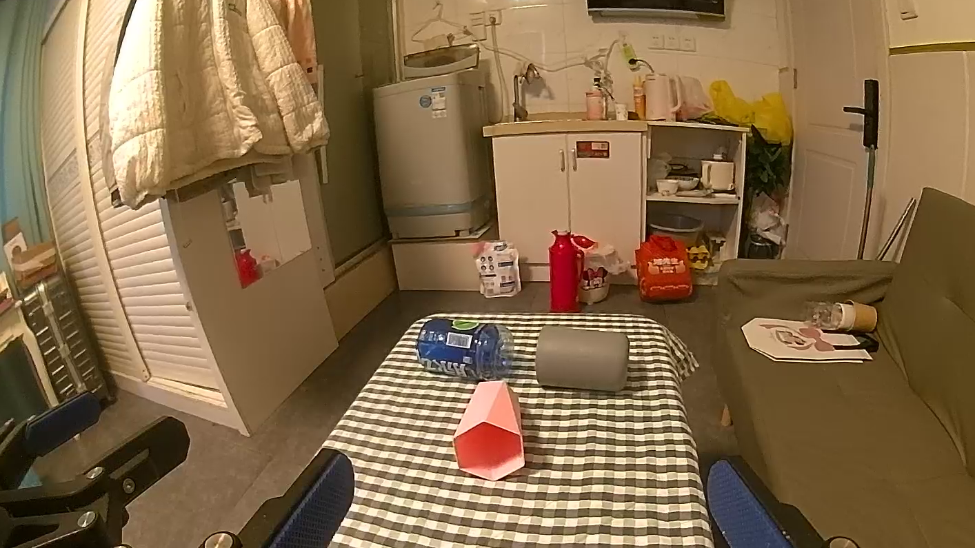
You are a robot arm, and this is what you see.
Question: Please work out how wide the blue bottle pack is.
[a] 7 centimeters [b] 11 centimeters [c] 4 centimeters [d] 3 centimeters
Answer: a

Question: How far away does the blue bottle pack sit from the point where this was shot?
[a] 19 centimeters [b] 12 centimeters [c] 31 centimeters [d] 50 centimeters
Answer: d

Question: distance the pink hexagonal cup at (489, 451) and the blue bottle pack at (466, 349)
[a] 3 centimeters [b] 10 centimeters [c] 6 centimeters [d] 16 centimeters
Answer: d

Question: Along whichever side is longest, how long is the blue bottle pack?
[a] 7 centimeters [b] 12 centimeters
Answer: b

